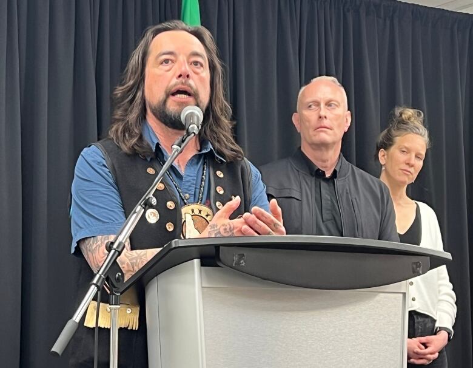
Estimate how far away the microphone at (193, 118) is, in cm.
162.7
